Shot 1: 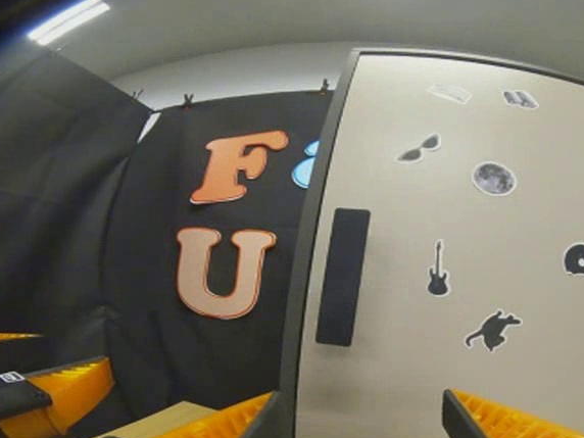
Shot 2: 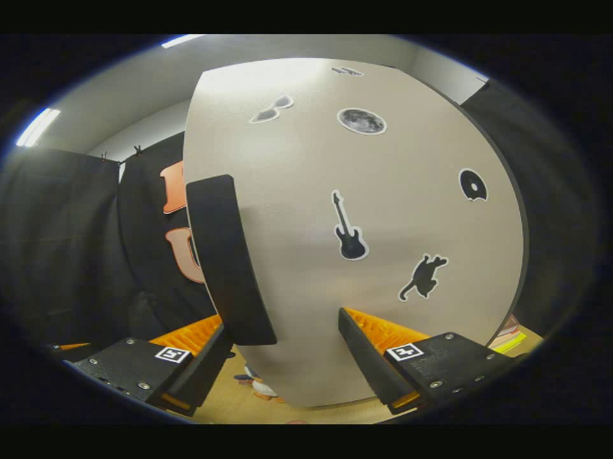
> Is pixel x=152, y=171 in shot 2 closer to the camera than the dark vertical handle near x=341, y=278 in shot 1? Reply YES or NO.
NO
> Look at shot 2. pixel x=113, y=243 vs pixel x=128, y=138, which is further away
pixel x=128, y=138
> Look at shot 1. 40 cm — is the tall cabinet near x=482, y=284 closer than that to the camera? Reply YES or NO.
YES
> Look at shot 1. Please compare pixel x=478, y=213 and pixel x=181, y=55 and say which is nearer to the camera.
pixel x=478, y=213
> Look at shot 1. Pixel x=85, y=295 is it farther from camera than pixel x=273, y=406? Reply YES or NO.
YES
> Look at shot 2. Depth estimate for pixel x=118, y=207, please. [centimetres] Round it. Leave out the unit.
77
